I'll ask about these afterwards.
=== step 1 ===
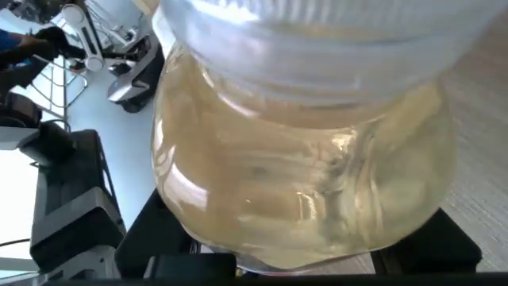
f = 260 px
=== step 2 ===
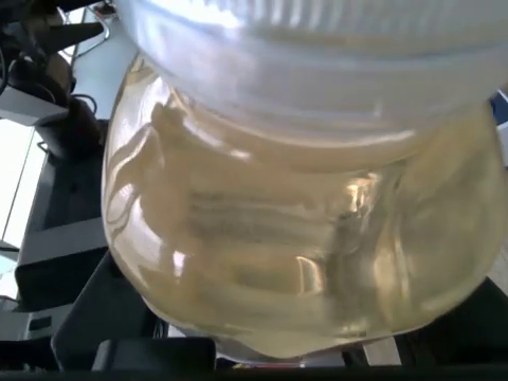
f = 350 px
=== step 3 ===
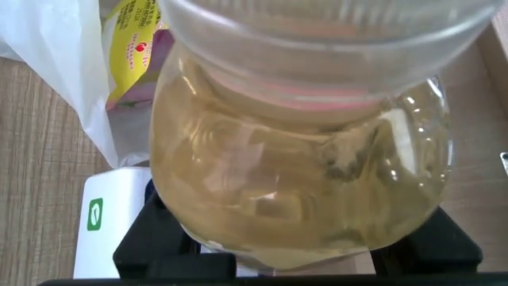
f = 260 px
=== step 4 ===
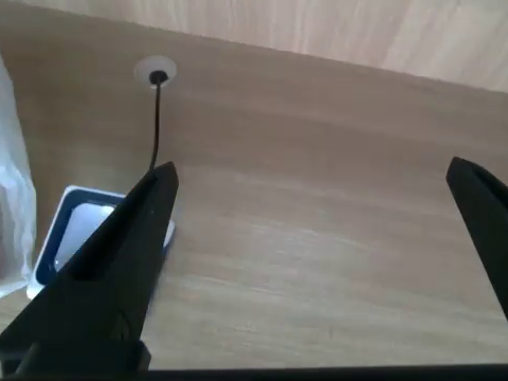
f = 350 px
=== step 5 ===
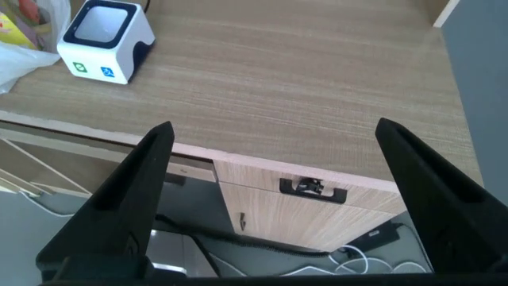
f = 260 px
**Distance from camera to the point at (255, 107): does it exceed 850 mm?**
no

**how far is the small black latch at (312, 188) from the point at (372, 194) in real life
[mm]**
105

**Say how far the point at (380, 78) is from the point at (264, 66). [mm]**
194

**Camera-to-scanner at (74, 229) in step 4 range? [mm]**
371

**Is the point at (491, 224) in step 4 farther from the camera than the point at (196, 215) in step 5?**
no

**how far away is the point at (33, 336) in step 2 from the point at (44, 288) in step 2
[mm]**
80

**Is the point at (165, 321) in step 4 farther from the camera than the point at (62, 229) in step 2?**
no

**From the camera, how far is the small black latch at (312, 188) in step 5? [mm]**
401

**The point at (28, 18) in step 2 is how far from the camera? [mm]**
362

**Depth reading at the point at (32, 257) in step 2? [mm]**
435

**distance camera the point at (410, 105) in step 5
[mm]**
403

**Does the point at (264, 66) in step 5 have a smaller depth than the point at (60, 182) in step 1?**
yes

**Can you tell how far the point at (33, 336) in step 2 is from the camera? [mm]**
371

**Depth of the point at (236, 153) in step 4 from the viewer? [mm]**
452

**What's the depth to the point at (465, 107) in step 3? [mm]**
223

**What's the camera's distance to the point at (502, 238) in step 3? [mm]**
206

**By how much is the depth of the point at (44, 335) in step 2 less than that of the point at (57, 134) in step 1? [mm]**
169

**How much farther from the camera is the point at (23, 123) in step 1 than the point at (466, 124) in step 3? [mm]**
262

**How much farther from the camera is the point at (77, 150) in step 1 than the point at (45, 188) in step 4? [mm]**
164

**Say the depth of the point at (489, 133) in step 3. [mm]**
214

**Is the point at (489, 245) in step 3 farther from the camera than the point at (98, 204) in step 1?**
no

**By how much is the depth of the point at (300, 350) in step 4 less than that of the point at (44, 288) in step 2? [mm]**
86

